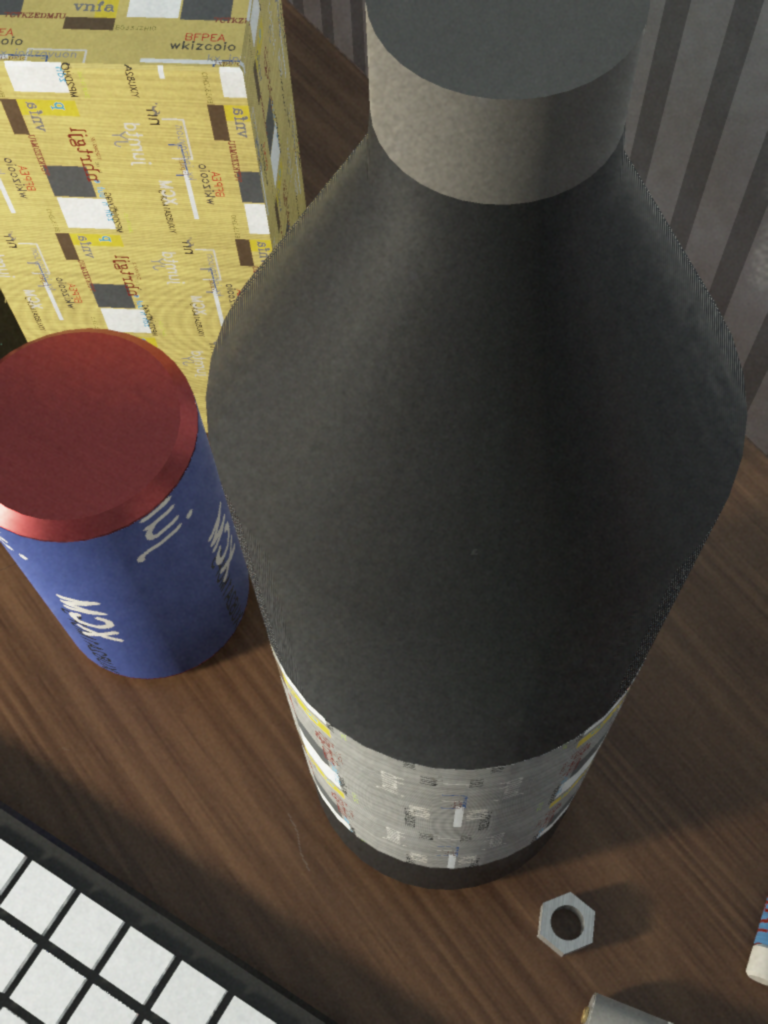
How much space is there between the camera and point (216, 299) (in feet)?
1.266

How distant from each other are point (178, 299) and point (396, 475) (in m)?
0.239

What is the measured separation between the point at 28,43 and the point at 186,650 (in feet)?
0.629

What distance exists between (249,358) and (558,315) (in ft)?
0.173

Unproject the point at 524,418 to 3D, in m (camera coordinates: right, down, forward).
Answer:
(0.018, -0.012, 0.158)

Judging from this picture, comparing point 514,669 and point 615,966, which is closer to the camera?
point 514,669

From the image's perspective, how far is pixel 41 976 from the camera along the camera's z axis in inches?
14.37

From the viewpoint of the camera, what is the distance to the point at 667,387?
0.553 feet

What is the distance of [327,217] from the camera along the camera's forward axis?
16.2cm

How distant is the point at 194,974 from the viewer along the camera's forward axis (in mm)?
364

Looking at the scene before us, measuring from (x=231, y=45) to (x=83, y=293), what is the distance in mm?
112

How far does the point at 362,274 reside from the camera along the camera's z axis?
0.507 ft

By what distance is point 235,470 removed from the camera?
18.9cm

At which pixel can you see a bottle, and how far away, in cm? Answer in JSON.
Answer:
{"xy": [473, 433], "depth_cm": 15.9}

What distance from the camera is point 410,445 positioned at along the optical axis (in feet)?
0.534

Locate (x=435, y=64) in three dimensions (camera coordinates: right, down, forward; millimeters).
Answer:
(5, -46, 125)

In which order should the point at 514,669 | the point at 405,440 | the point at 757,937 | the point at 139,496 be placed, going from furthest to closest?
the point at 757,937 → the point at 139,496 → the point at 514,669 → the point at 405,440

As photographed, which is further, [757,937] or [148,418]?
[757,937]

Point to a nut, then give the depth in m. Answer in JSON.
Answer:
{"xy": [583, 916], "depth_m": 0.377}
